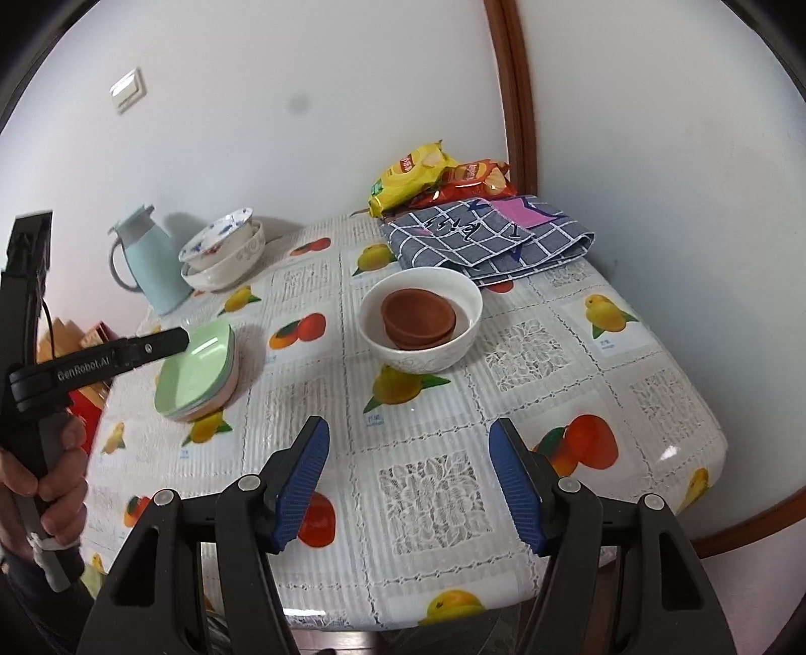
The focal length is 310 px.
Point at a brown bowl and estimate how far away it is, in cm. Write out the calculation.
Pixel: (418, 319)
Endpoints: (384, 325), (453, 310)
Size in pixels = √((453 − 384)² + (325 − 310)²) = 71 px
True size ≈ 7.1 cm
Depth = focal length × true size ÷ size in pixels = 310 × 7.1 ÷ 71 = 31.0 cm
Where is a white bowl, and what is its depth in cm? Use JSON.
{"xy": [446, 282], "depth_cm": 32.6}
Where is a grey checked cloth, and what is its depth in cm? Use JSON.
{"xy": [471, 237], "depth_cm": 41.6}
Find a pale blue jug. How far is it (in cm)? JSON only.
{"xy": [149, 251], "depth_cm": 44.7}
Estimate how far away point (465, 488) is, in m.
0.226
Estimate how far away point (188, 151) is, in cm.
44.3
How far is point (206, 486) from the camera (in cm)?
25.5
